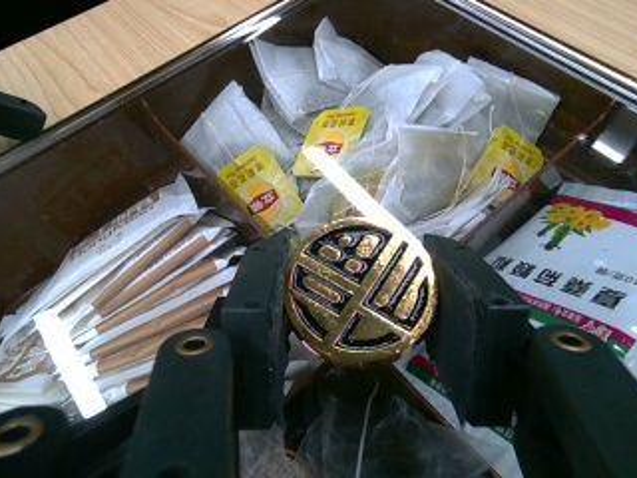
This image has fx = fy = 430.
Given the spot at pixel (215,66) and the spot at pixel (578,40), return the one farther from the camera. Between the spot at pixel (578,40) and the spot at pixel (215,66), the one that lies farther from the camera is the spot at pixel (578,40).
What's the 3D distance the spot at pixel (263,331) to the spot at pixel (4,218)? The actual distance between the spot at pixel (263,331) and the spot at pixel (4,218) is close to 140 mm.
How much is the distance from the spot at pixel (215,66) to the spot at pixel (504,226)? distance from the spot at pixel (215,66) to the spot at pixel (504,226) is roughly 130 mm
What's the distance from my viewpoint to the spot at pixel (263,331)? The distance between the lens and the spot at pixel (263,331) is 71 mm.
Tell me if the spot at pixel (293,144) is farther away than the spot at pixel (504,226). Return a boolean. true
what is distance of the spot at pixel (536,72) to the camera The spot at pixel (536,72) sits 165 mm from the camera.
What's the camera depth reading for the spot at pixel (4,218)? Looking through the camera, the spot at pixel (4,218) is about 159 mm away.
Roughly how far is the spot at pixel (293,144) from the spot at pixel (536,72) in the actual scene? The direct distance between the spot at pixel (293,144) and the spot at pixel (536,72) works out to 98 mm.
